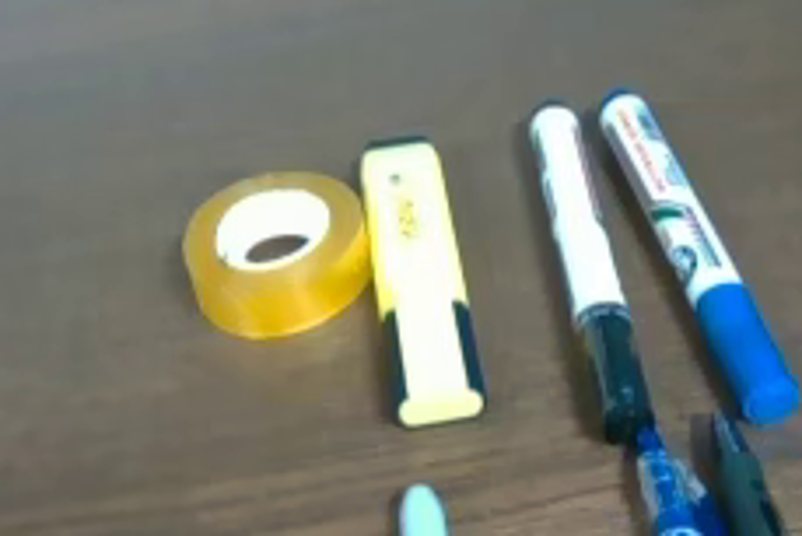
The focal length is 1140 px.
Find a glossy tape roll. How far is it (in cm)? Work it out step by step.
Location: (274, 232)
Opposite edges: (191, 271), (366, 236)
Apparent span = √((366 − 191)² + (271 − 236)²) = 178 px
Actual span ≈ 5.3 cm
Distance from the camera = focal length × actual span / apparent span = 1140 × 5.3 / 178 = 33.9 cm
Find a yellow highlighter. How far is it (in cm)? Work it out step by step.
Location: (408, 197)
Opposite edges: (375, 288), (461, 273)
Apparent span = √((461 − 375)² + (288 − 273)²) = 87 px
Actual span ≈ 2.5 cm
Distance from the camera = focal length × actual span / apparent span = 1140 × 2.5 / 87 = 32.8 cm
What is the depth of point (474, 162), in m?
0.382
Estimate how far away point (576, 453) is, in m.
0.289
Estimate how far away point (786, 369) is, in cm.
30.2
